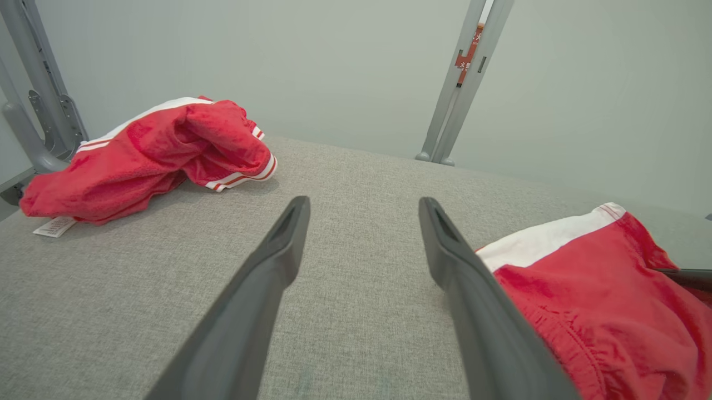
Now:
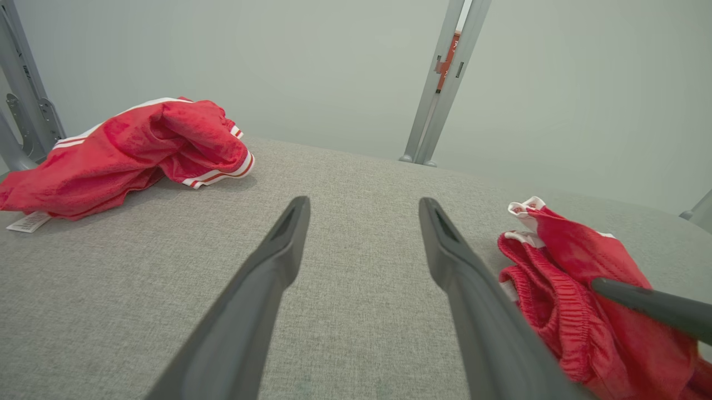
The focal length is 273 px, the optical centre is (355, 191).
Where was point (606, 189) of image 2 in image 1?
[631, 188]
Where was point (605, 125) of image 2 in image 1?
[633, 123]
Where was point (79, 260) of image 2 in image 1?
[106, 267]
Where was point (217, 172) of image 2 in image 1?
[239, 175]
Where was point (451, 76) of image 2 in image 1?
[473, 71]
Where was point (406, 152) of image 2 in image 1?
[423, 149]
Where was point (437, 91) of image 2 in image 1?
[458, 85]
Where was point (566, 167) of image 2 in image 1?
[590, 165]
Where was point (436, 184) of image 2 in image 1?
[460, 186]
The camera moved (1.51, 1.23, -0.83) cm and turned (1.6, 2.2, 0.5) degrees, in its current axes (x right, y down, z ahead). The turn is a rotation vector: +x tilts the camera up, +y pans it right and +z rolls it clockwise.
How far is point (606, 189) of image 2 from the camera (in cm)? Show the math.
Match in image 1: (631, 188)
Lens distortion: too large to triangulate
Depth by eye ≈ 80.7 cm
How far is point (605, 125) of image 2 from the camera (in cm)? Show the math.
Match in image 1: (633, 123)
Lens distortion: too large to triangulate
Depth by eye ≈ 69.4 cm
